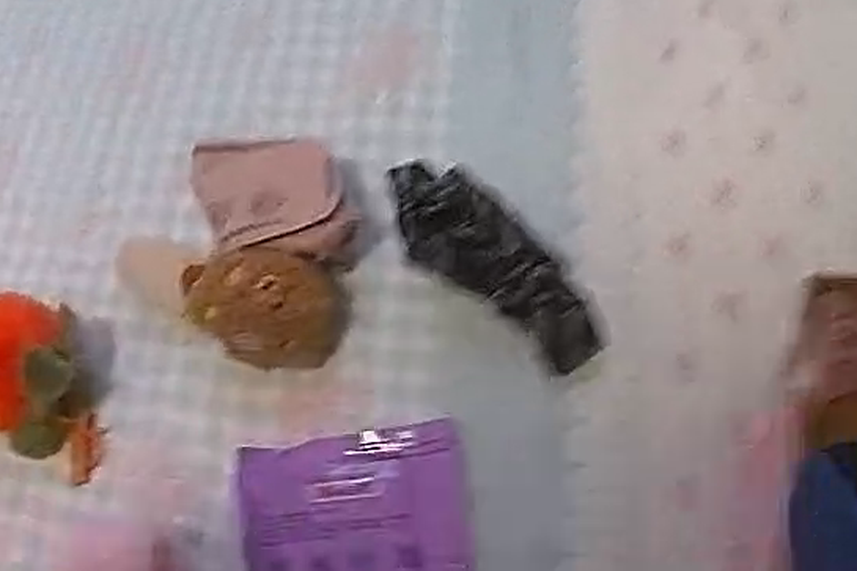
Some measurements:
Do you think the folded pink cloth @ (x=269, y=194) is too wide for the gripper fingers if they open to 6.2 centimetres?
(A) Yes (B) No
A
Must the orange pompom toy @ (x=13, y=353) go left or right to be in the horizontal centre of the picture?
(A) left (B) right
B
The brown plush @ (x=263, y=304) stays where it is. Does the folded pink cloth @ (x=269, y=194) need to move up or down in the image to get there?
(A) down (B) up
A
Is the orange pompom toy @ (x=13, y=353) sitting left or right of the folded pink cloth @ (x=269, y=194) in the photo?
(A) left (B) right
A
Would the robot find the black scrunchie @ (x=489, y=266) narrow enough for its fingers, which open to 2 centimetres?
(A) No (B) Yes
A
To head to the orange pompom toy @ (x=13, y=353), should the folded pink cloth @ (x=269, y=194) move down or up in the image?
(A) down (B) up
A
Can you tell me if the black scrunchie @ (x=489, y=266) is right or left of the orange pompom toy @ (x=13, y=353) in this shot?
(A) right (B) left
A
